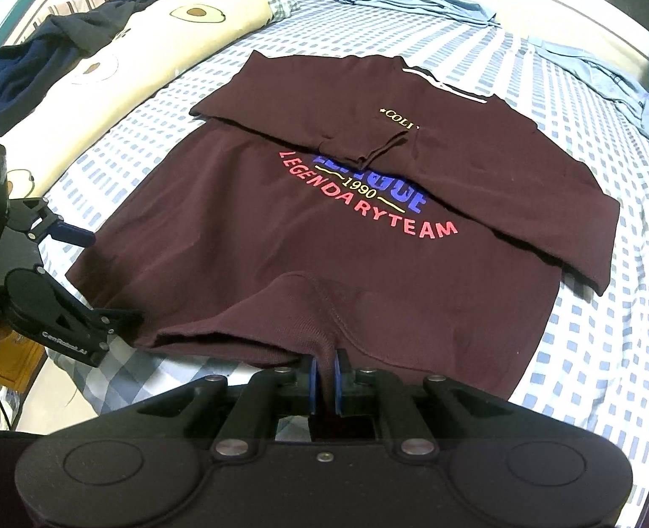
Q: Find the depth of the spot at pixel 448,128. I need it in millimetres. Roughly is fine.
A: Estimated at 417 mm.
Q: the depth at the spot at pixel 338,121? I need it in millimetres. Roughly is fine.
A: Around 412 mm.
Q: How far off is the spot at pixel 78,192 from whoever took this picture? I need it in millimetres. Roughly is fine.
A: 397 mm or so.
